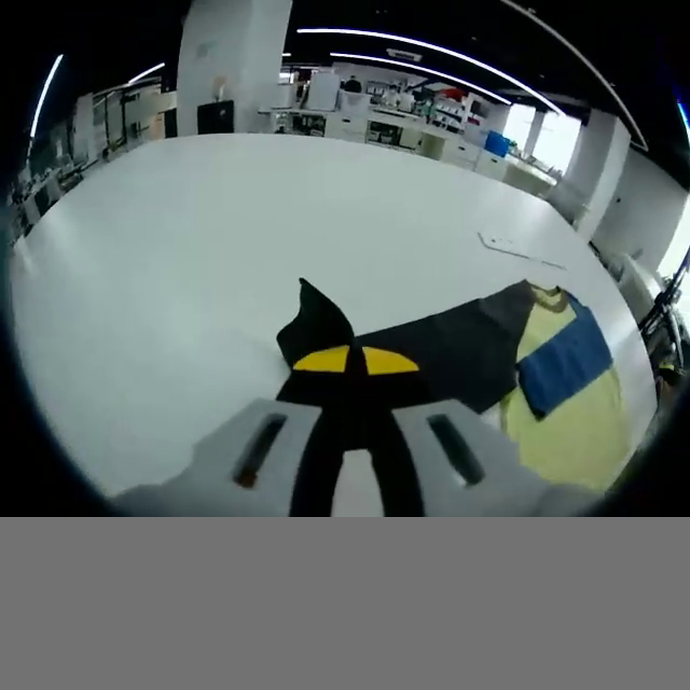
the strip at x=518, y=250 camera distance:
0.408 m.
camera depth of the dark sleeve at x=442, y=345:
0.216 m.
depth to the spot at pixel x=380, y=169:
0.625 m.
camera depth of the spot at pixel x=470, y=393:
0.167 m.
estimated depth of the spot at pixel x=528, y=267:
0.367 m.
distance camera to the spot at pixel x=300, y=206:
0.396 m.
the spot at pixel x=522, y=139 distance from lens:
4.087 m.
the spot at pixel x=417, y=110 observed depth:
4.826 m.
